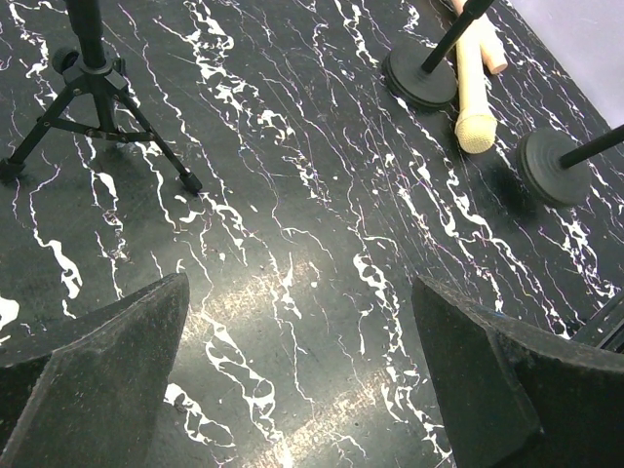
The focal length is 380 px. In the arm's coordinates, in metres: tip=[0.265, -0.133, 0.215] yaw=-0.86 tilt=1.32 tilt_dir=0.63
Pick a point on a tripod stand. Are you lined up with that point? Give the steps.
Tripod stand: at (90, 72)
Where the gripper would land if lowered vertically: (227, 352)
Offset right in the image ≈ -0.128 m
Offset up in the image ≈ 0.171 m
Image right, in the arm's axes = (cos(yaw), sin(yaw)) = (cos(-0.86), sin(-0.86)) = (0.652, -0.758)
Image up, in the arm's axes = (-sin(yaw), cos(yaw)) = (0.758, 0.652)
Move = offset right × image right + offset up × image up = -0.128 × (0.652, -0.758) + 0.171 × (0.758, 0.652) = (0.046, 0.209) m
New position = tip + move = (0.265, -0.133) + (0.046, 0.209) = (0.311, 0.076) m
Distance to move = √(0.046² + 0.209²) = 0.214 m
Lined up (within 0.02 m)? 0.214 ≥ 0.02, so no
